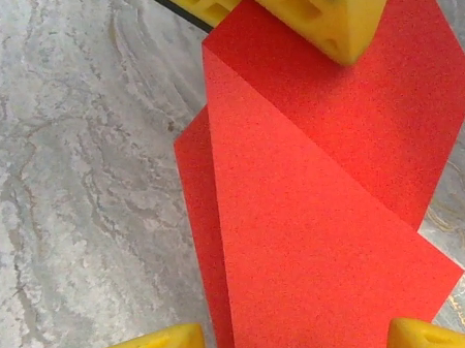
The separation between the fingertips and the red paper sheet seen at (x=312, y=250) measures 3 centimeters.
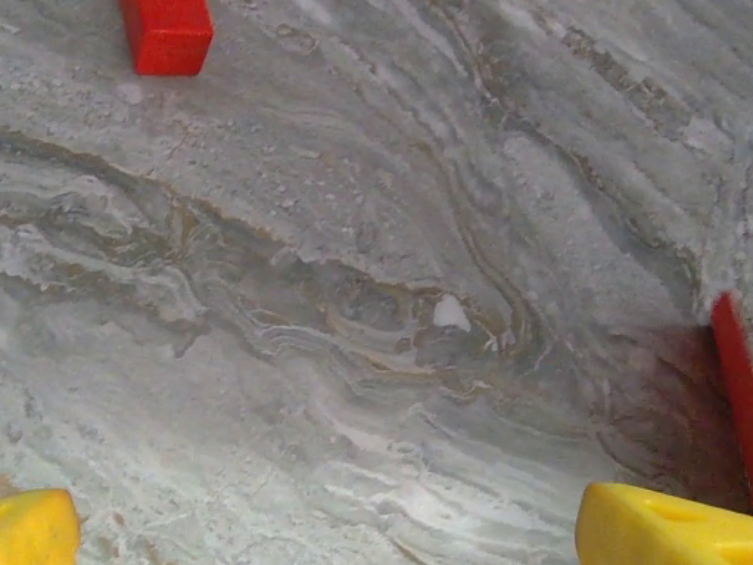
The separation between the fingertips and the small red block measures 22 centimeters.
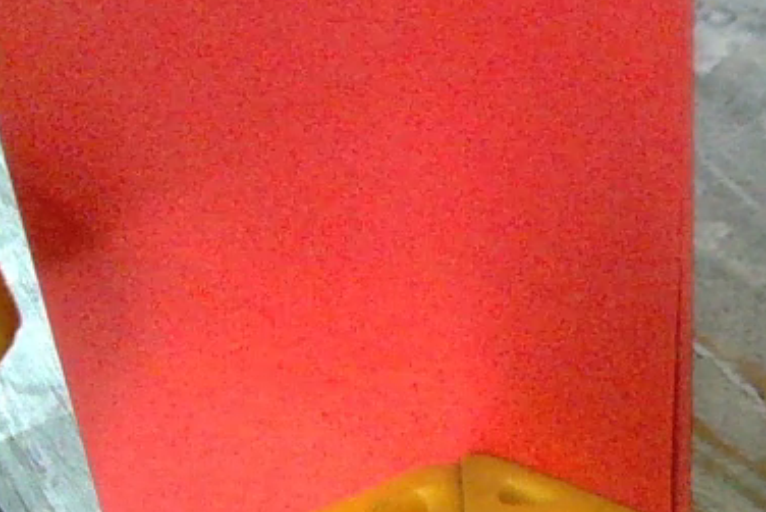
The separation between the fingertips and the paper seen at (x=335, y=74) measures 5 centimeters.
